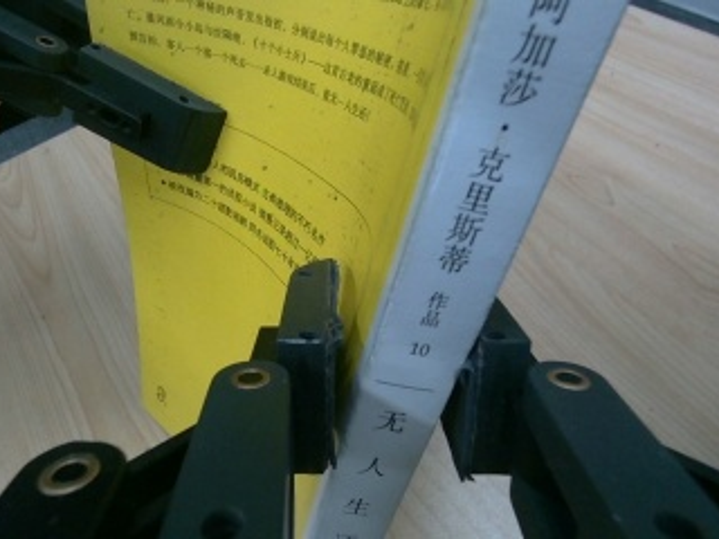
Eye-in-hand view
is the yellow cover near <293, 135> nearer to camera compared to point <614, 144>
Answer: Yep
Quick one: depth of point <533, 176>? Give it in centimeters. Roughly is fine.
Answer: 6 centimeters
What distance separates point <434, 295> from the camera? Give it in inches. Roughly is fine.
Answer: 3 inches
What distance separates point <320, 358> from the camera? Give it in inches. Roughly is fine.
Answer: 3 inches
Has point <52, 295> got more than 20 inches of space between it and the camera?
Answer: Nope
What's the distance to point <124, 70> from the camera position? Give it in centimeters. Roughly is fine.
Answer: 13 centimeters
